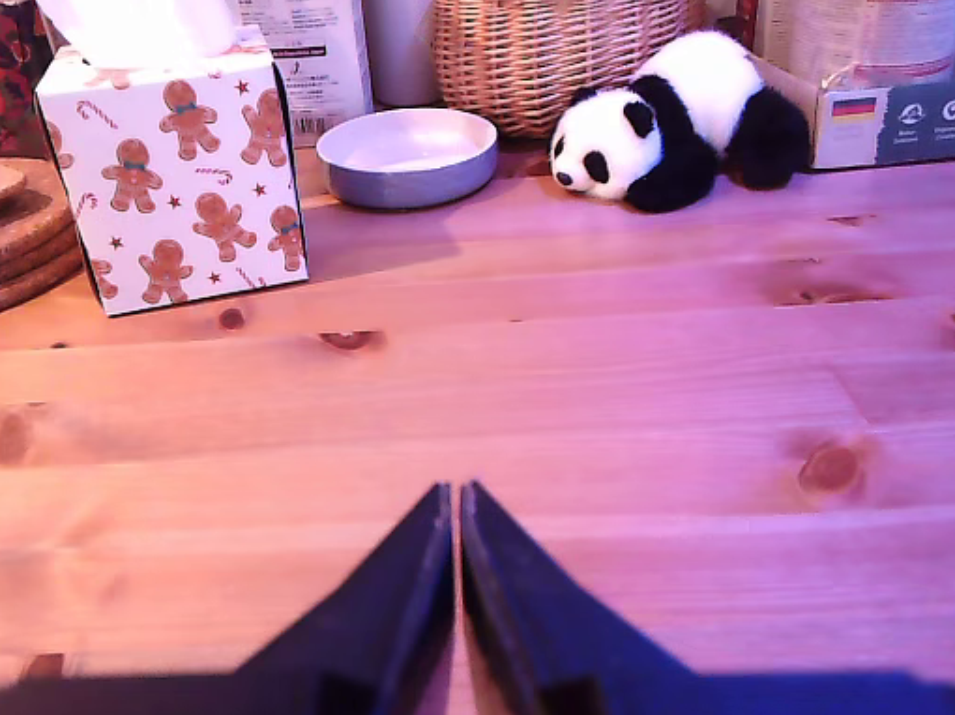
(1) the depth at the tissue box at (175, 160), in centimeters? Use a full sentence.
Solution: The camera's distance to the tissue box at (175, 160) comes out to 42.7cm.
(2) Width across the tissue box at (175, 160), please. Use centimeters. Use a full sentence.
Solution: A grasp on the tissue box at (175, 160) requires a jaw opening of about 11.3cm.
